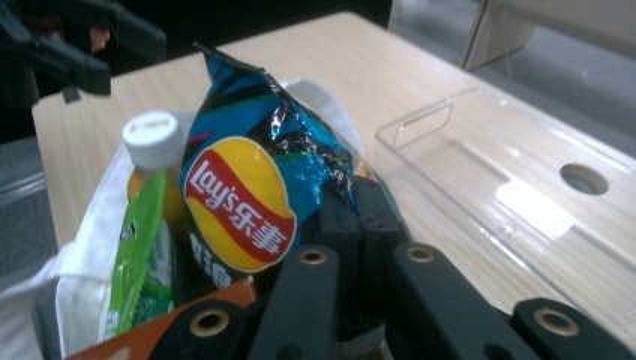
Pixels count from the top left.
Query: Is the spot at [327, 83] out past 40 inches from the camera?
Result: no
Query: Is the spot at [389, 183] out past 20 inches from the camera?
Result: no
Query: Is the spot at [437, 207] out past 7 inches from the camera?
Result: yes
